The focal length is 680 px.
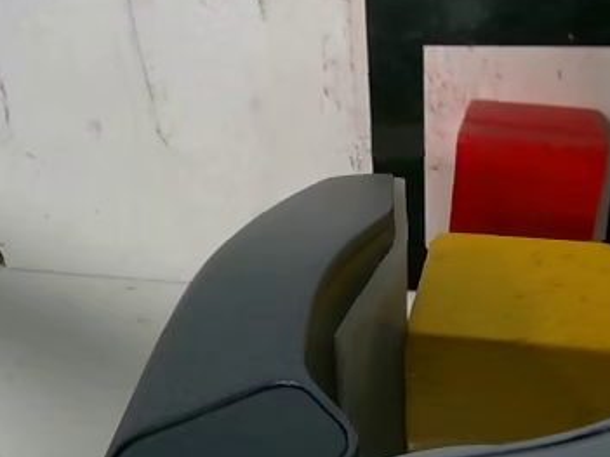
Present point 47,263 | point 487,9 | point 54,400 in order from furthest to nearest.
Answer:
point 54,400
point 47,263
point 487,9

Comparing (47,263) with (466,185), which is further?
(47,263)

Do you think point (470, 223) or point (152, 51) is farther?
point (152, 51)

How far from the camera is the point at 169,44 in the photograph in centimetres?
23.6

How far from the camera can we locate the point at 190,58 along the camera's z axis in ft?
0.775

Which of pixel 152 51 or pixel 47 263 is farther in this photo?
pixel 47 263

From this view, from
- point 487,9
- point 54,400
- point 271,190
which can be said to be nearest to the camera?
point 487,9

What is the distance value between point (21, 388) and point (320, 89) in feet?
0.701

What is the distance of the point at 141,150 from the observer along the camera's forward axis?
258 millimetres

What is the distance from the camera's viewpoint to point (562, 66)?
0.201 meters

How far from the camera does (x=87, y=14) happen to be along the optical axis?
0.241 metres

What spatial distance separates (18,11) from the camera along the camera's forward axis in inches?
9.77

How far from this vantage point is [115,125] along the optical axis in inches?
10.09

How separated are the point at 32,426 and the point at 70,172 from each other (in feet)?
0.481

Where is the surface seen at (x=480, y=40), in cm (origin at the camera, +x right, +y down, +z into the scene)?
(5.4, -5.7, 20.5)

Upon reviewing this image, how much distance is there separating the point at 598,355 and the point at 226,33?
0.167m

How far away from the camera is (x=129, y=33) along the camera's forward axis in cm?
23.9

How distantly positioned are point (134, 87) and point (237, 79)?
39 mm

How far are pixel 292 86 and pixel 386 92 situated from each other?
0.104 ft

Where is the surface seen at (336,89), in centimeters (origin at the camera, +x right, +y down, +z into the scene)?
(1.1, -4.5, 22.6)

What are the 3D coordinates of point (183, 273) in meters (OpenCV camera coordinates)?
(-0.048, 0.018, 0.277)

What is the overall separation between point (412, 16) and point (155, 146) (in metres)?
0.104

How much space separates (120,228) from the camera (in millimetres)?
276
